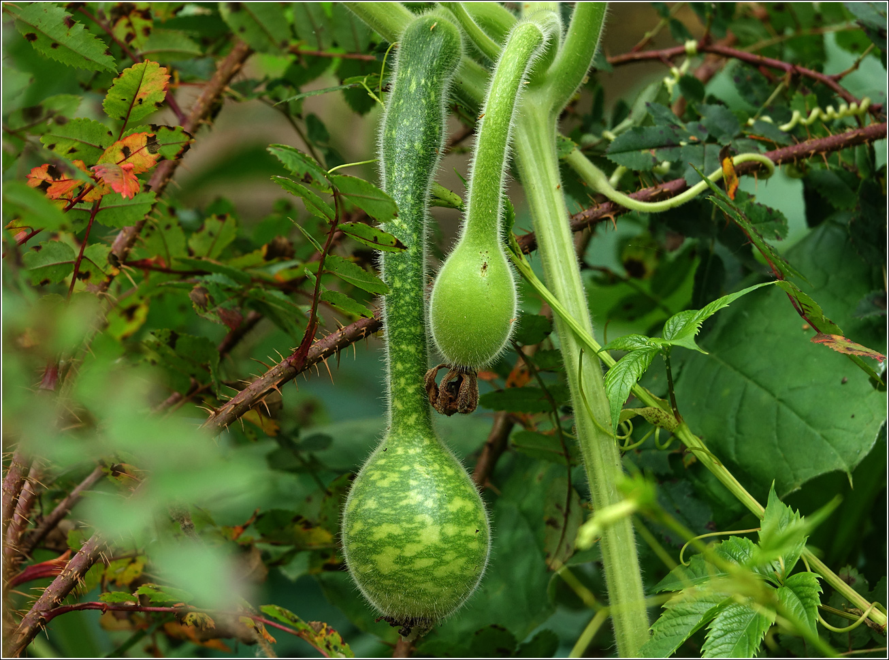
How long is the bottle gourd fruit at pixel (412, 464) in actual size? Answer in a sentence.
My estimate is 20.5 cm.

